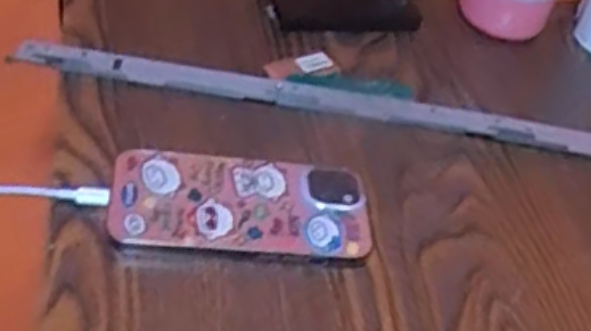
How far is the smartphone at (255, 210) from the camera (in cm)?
50.7
